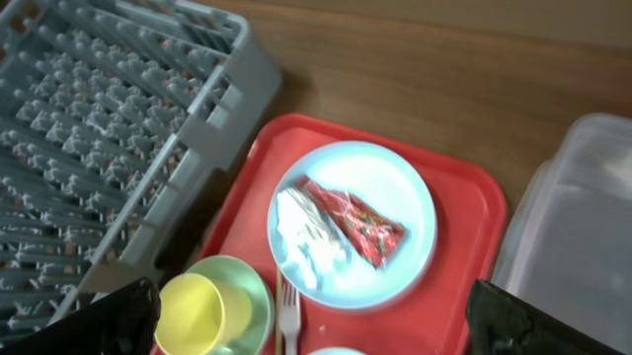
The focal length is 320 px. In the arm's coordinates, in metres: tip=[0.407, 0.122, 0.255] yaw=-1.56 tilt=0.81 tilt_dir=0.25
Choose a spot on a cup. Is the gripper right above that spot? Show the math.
Cup: at (207, 306)
Spot straight below the gripper: (373, 294)
Gap right in the picture: about -0.164 m
Gap up in the picture: about -0.013 m
Picture right, in the arm's axes = (cos(yaw), sin(yaw)) = (cos(-1.56), sin(-1.56)) = (0.011, -1.000)
Picture up, in the arm's axes = (-sin(yaw), cos(yaw)) = (1.000, 0.011)
Move = gap right * picture right + gap up * picture up = -0.164 * (0.011, -1.000) + (-0.013) * (1.000, 0.011) = (-0.015, 0.164) m
Goal = tip + move = (0.407, 0.122) + (-0.015, 0.164) = (0.392, 0.286) m
Length of the move = sqrt((-0.015)^2 + 0.164^2) = 0.165 m
Lined up (within 0.02 m)? 0.165 >= 0.02, so no
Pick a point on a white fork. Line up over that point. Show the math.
White fork: at (290, 302)
Spot straight below the gripper: (373, 294)
Gap right in the picture: about -0.090 m
Gap up in the picture: about -0.009 m
Picture right, in the arm's axes = (cos(yaw), sin(yaw)) = (cos(-1.56), sin(-1.56)) = (0.011, -1.000)
Picture up, in the arm's axes = (-sin(yaw), cos(yaw)) = (1.000, 0.011)
Move = gap right * picture right + gap up * picture up = -0.090 * (0.011, -1.000) + (-0.009) * (1.000, 0.011) = (-0.010, 0.090) m
Goal = tip + move = (0.407, 0.122) + (-0.010, 0.090) = (0.397, 0.212) m
Length of the move = sqrt((-0.010)^2 + 0.090^2) = 0.091 m
Lined up before the move (within 0.02 m)? 0.091 >= 0.02, so no
